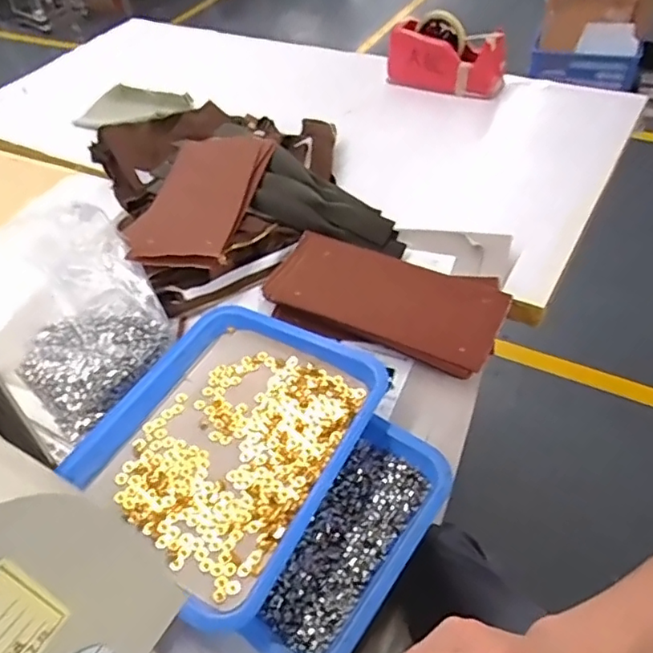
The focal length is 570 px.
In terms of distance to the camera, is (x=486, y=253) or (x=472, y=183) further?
(x=472, y=183)

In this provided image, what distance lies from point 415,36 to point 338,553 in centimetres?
81.7

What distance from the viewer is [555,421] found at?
141.6 cm

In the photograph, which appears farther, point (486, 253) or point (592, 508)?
point (592, 508)

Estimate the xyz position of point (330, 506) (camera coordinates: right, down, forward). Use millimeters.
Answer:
(4, 164, 518)

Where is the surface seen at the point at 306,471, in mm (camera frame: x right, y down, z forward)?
(-19, 132, 516)

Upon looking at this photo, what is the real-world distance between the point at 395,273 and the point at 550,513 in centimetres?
108.6

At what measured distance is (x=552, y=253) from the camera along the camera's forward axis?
1241 millimetres

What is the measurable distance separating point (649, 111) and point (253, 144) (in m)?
1.831

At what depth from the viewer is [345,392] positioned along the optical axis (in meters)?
0.566

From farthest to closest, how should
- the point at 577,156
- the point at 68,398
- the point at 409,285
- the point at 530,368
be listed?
the point at 530,368, the point at 577,156, the point at 409,285, the point at 68,398

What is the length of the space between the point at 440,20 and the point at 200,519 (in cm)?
85.4

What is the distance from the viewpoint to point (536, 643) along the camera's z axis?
0.318 meters

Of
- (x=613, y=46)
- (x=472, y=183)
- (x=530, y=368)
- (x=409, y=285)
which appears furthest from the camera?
(x=613, y=46)

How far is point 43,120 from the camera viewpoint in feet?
3.527

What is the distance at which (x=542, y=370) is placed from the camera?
4.637ft

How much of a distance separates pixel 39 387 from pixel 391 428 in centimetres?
36.5

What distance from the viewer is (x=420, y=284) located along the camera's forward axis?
659 millimetres

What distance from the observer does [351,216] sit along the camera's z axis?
28.42 inches

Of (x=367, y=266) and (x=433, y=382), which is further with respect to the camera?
(x=367, y=266)

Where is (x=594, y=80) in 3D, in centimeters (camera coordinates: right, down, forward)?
(100.2, -91.8, 213.4)

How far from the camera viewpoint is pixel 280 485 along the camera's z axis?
50.8 centimetres

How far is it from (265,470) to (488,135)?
800 millimetres
